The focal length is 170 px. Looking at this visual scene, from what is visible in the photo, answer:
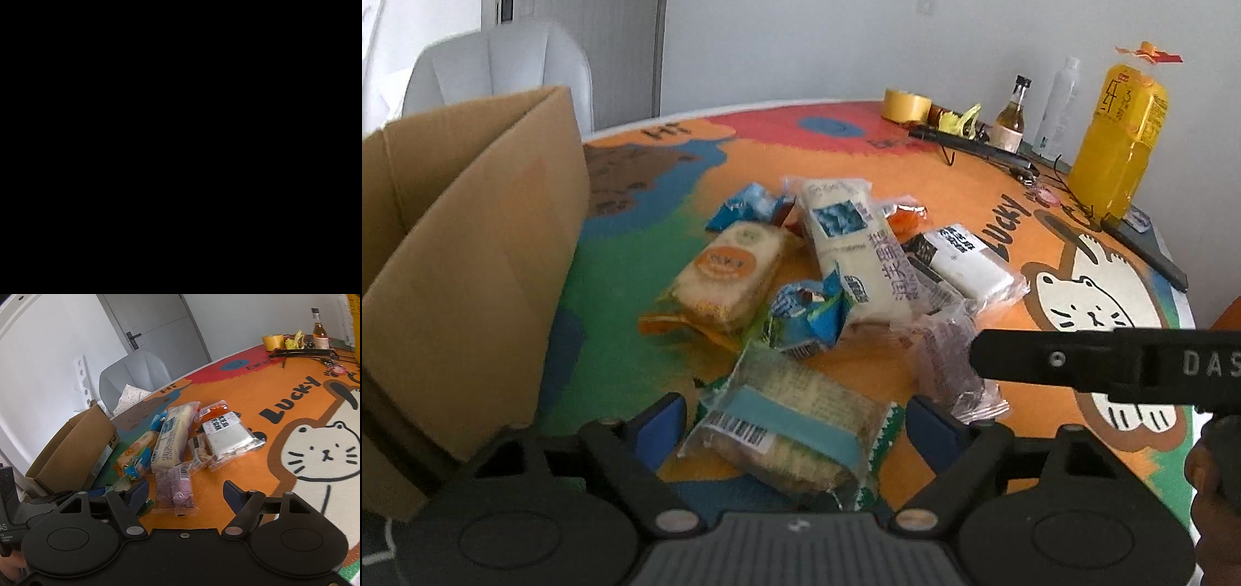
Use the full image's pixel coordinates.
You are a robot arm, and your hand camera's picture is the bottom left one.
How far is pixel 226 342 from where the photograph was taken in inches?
54.50

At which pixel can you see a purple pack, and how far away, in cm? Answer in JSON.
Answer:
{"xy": [174, 489], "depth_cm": 17.3}

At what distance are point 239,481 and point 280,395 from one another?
0.615 feet

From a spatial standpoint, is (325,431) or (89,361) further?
(89,361)

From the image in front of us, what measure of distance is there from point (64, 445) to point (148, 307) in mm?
1943

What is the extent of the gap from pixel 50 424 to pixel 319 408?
247.1 cm

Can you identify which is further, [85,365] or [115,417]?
[85,365]

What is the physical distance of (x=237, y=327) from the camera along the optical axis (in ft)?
3.538

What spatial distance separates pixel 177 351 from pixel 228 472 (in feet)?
6.449

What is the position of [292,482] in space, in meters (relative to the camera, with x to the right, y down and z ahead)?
(0.112, 0.041, 0.145)

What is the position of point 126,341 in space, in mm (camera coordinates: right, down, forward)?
(-650, -1123, 1560)

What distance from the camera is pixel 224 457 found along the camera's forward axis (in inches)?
7.74

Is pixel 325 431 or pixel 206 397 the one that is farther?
pixel 206 397

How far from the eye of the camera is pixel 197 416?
269 mm

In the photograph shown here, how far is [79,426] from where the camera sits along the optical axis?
0.267 metres

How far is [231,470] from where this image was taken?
19.1 cm

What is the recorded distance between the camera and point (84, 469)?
0.847ft

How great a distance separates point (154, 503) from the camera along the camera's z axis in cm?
19.8
